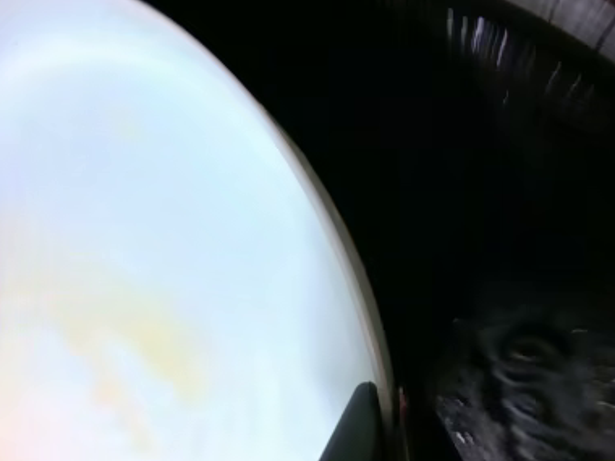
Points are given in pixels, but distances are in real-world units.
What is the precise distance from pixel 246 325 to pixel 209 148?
0.112 ft

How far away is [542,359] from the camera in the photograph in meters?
0.129

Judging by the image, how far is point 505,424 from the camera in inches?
5.24

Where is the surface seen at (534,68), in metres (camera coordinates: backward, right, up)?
(-0.127, 0.058, 0.041)

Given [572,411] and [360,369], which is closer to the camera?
[360,369]

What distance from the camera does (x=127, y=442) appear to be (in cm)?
11.5

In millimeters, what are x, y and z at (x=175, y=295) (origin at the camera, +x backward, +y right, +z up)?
(-107, -25, -13)

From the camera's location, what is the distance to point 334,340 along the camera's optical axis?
0.095 m

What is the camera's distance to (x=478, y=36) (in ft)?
0.430

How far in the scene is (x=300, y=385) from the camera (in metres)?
0.099

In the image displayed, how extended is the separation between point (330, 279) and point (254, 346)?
0.068 ft

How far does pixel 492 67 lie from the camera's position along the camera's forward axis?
0.130m

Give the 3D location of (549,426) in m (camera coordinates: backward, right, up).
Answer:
(-0.129, 0.063, -0.051)

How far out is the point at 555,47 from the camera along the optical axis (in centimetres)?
12.5

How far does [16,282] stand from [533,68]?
0.133 metres

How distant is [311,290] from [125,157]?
4.7cm

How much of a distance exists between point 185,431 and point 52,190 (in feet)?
0.190

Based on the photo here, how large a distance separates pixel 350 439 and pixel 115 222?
0.067 meters

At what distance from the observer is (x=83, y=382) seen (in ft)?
0.391
